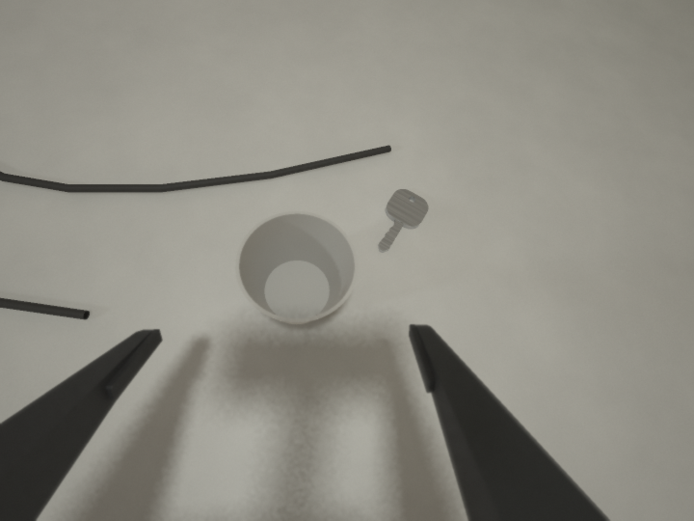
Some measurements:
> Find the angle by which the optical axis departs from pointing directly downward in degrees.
26 degrees
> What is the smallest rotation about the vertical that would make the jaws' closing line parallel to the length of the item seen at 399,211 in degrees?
59 degrees
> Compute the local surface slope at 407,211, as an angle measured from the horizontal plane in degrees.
0 degrees
